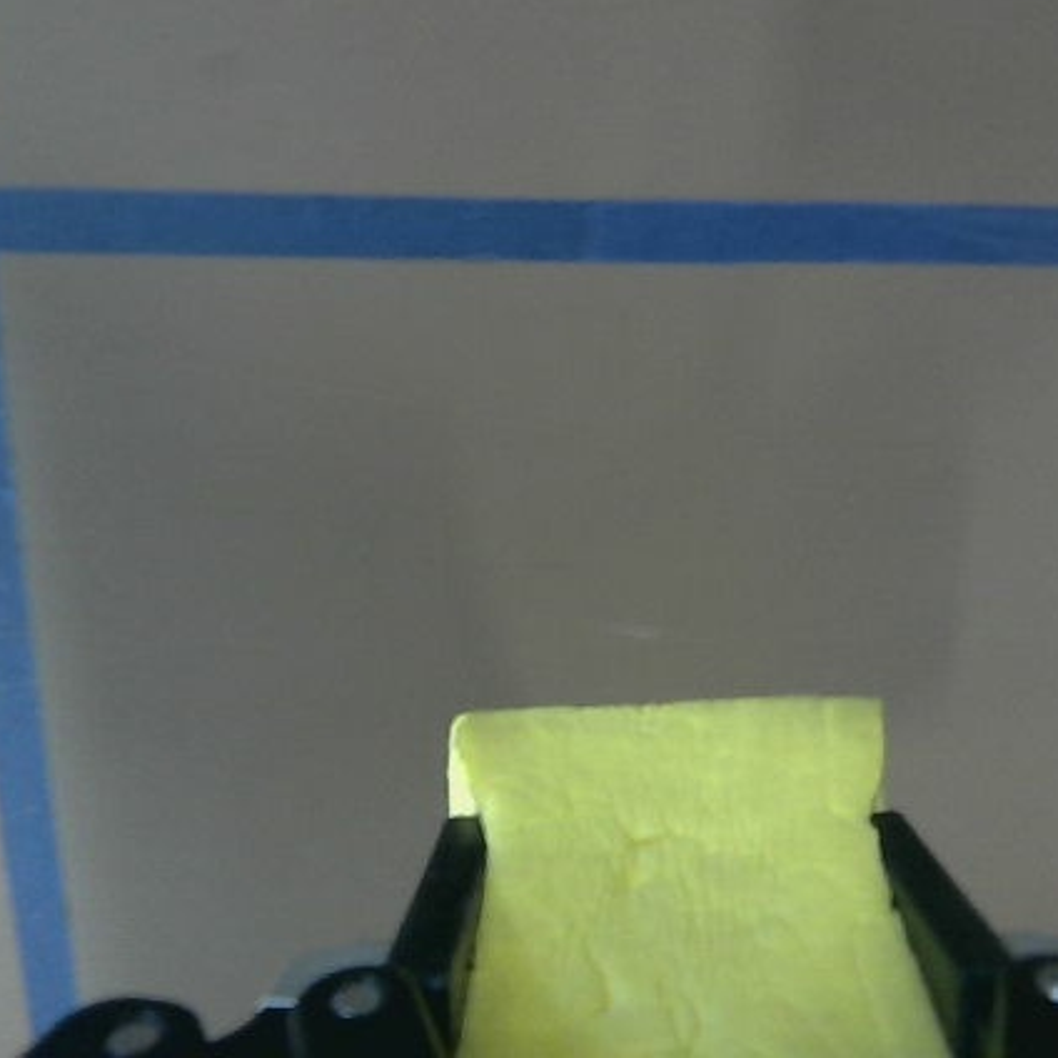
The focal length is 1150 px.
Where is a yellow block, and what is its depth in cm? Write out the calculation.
Pixel: (687, 897)
Edges: (487, 894), (883, 876)
Size in the image = sqrt((883 - 487)^2 + (894 - 876)^2) = 396 px
Physical size ≈ 4.5 cm
Distance from the camera = focal length * physical size / size in the image = 1150 * 4.5 / 396 = 13.1 cm
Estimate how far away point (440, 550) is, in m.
0.202
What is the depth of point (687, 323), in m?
0.192
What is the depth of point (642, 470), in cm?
20.1
